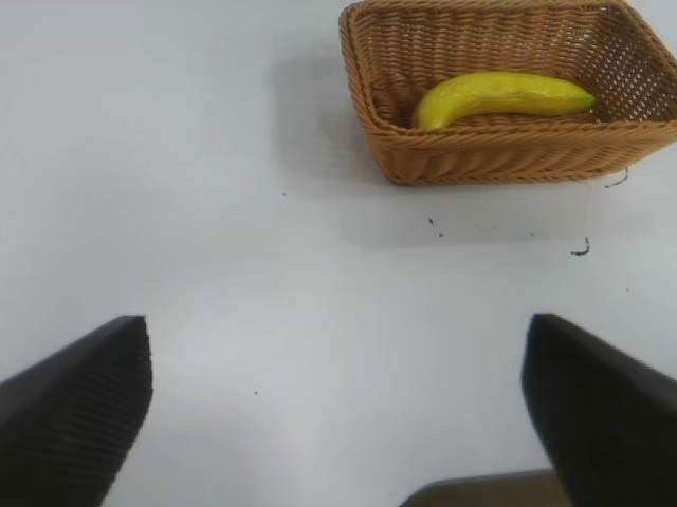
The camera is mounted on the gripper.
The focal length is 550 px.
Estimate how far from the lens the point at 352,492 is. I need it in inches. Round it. 11 in
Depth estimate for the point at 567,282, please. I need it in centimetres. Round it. 36 cm
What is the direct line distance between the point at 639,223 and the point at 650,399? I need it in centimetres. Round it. 36 cm
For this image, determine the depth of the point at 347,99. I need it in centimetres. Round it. 46 cm
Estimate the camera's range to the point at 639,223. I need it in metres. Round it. 0.40 m
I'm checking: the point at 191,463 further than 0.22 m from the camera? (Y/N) Y
